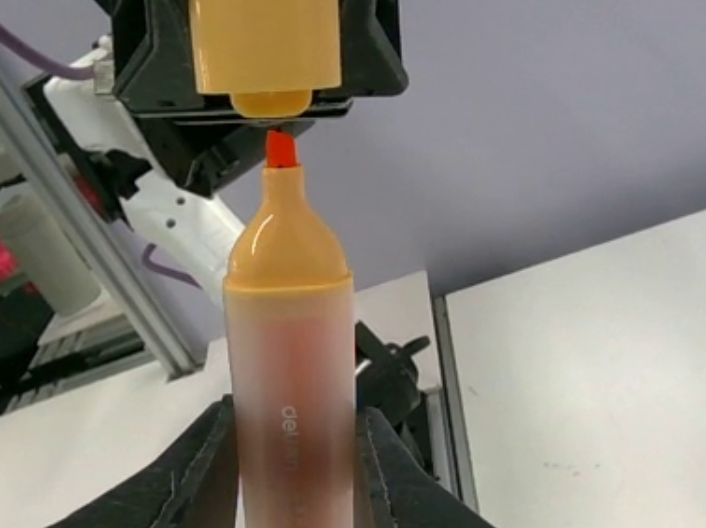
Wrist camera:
Prompt: depth of pixel (381,88)
Response: 177 millimeters

Prompt: depth of pixel (406,487)
Response: 96 millimeters

Prompt: depth of pixel (647,6)
Response: 667 millimeters

Prompt: depth of pixel (482,486)
Response: 542 millimeters

Prompt: depth of pixel (703,209)
Response: 760 millimeters

Prompt: depth of pixel (566,286)
Response: 702 millimeters

Prompt: How far is pixel (406,487) away from pixel (647,6)?
Response: 672 millimeters

